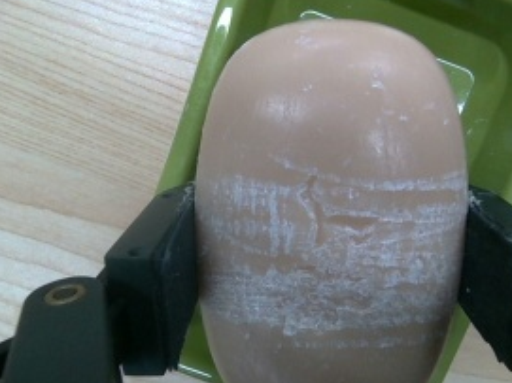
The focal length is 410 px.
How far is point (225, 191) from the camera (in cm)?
7.2
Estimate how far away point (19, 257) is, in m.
0.15
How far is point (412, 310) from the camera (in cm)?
7.3
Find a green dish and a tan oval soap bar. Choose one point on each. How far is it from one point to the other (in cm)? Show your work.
Green dish: at (495, 25), depth ≈ 11.6 cm
Tan oval soap bar: at (331, 195), depth ≈ 6.7 cm
Difference across the image ≈ 7.0 cm
Depth difference = 11.6 - 6.7 = 4.9 cm
Total distance = sqrt(difference across the image^2 + depth difference^2) = sqrt(7.0^2 + 4.9^2) = 8.5 cm
